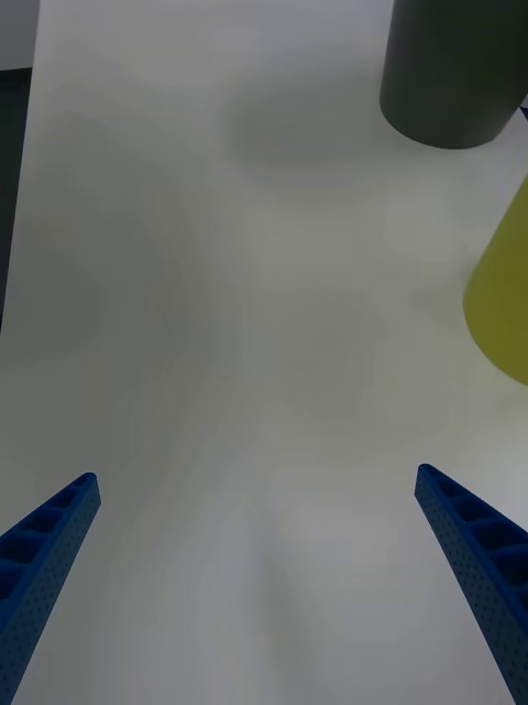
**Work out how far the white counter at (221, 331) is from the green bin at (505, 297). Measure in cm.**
around 23.6 cm

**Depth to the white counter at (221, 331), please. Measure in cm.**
around 38.7 cm

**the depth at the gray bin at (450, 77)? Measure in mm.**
around 429 mm

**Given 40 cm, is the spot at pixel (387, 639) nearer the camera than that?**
yes

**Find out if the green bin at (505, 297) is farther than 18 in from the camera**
no

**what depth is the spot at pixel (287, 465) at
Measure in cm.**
around 33.8 cm

